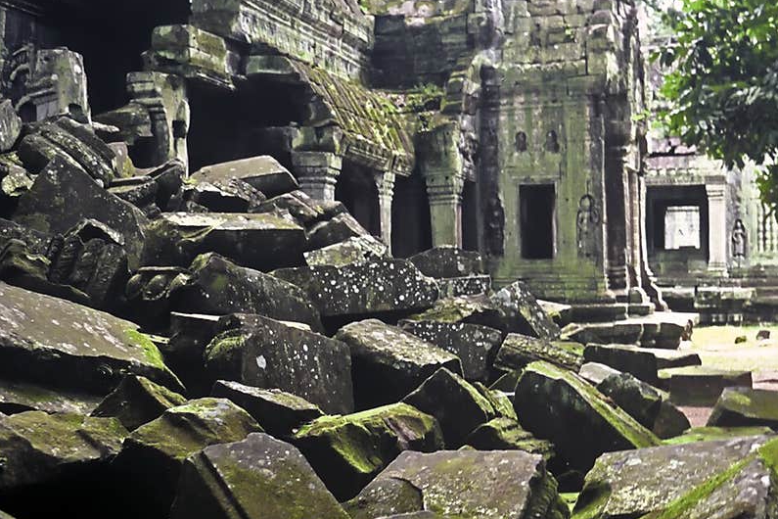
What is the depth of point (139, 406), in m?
4.141
